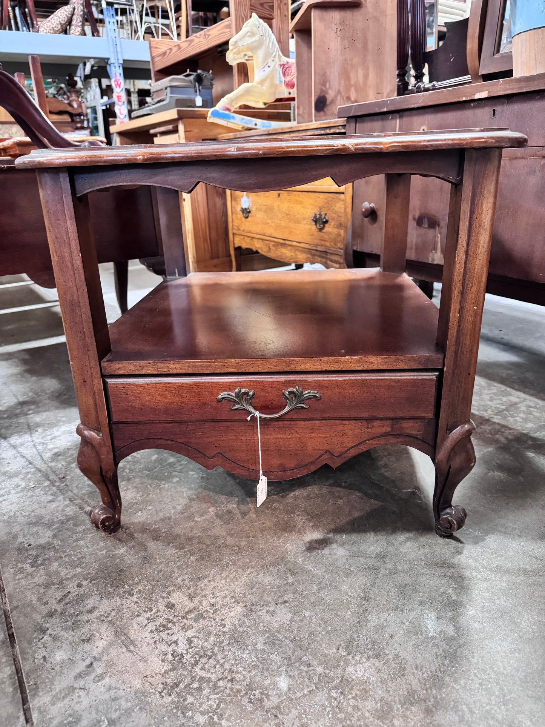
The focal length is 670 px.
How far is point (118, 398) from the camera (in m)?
0.91
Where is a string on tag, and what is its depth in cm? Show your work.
Pixel: (261, 475)
Edges: (256, 411), (258, 506)
Span in the image = √((258 − 256)² + (506 − 411)²) = 95 px
True span ≈ 13.1 cm
Depth = focal length × true span / span in the image = 670 × 13.1 / 95 = 92.4 cm
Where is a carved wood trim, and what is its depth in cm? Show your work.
Pixel: (274, 172)
Edges: (76, 181), (460, 163)
Span in the image = √((460 − 76)² + (181 − 163)²) = 384 px
True span ≈ 47.6 cm
Depth = focal length × true span / span in the image = 670 × 47.6 / 384 = 83.1 cm
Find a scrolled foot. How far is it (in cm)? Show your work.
Pixel: (450, 479)
Edges: (442, 537), (462, 424)
Span in the image = √((462 − 442)² + (537 − 424)²) = 115 px
True span ≈ 15.9 cm
Depth = focal length × true span / span in the image = 670 × 15.9 / 115 = 92.6 cm
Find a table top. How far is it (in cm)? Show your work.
Pixel: (274, 147)
Edges: (16, 161), (525, 136)
Span in the image = √((525 − 16)² + (161 − 136)²) = 510 px
True span ≈ 60.7 cm
Depth = focal length × true span / span in the image = 670 × 60.7 / 510 = 79.7 cm
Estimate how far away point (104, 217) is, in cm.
151.9
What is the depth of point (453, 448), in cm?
91.0
